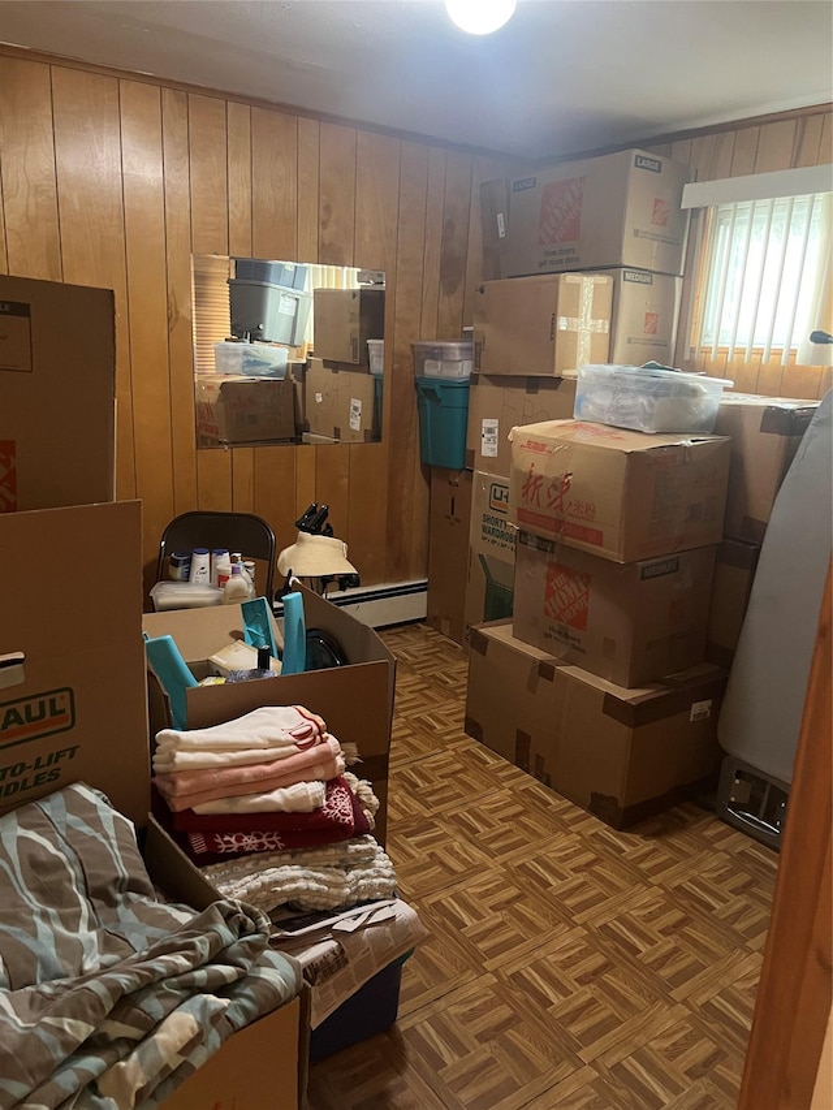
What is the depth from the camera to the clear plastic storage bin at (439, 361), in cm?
355.5
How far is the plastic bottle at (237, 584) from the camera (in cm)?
263.7
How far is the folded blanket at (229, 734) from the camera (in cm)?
142.5
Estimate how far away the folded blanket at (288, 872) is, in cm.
136.4
